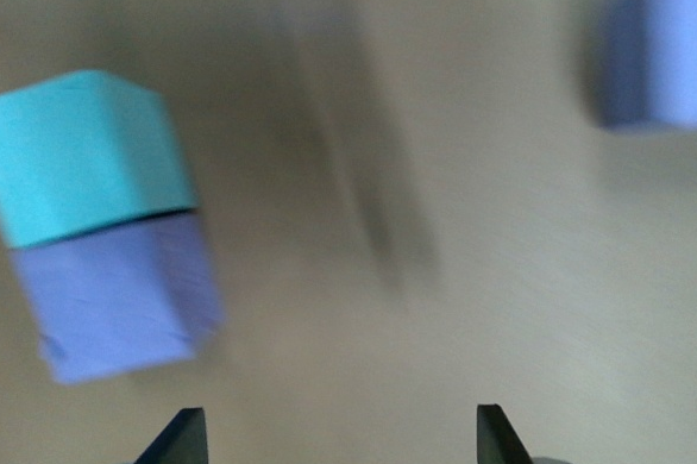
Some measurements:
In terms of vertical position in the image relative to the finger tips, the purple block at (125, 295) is further up.
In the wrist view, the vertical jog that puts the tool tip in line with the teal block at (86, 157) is 9.2 cm up.
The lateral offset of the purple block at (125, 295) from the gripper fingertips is 9.6 cm left.
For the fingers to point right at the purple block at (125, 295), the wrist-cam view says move up.
